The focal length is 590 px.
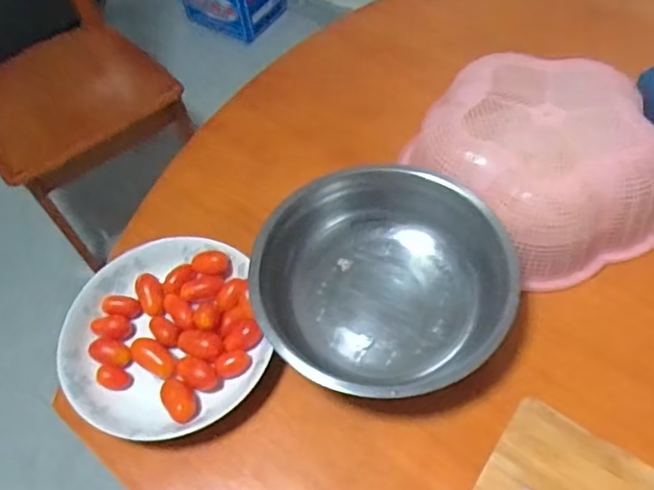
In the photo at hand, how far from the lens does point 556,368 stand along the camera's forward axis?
504 millimetres

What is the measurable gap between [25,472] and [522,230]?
4.369 ft

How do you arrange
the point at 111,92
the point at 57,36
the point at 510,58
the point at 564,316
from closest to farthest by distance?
1. the point at 564,316
2. the point at 510,58
3. the point at 57,36
4. the point at 111,92

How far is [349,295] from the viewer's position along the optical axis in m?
0.56

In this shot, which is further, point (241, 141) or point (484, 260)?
point (241, 141)

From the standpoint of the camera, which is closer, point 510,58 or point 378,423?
point 378,423

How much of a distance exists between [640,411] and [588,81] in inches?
11.75

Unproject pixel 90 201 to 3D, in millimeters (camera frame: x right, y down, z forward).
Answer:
(-498, -92, 1245)

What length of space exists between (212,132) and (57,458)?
43.31 inches

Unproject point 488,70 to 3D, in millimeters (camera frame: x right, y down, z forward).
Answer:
(163, -176, 595)

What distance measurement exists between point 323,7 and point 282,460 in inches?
61.38

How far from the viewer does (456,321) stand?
1.739 ft

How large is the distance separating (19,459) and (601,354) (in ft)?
4.50

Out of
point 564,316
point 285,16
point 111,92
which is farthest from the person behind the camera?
point 285,16

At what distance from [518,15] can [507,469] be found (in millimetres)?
567

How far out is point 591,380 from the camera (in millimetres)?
499

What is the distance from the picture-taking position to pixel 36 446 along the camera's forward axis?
1421 millimetres

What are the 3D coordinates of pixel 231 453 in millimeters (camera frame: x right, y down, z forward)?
(-79, 173, 489)

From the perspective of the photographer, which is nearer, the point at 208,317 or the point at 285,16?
the point at 208,317

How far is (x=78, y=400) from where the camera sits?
1.590ft

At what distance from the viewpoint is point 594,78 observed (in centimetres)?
55.5

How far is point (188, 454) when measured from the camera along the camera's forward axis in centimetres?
48.7

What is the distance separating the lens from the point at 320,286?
1.835 ft
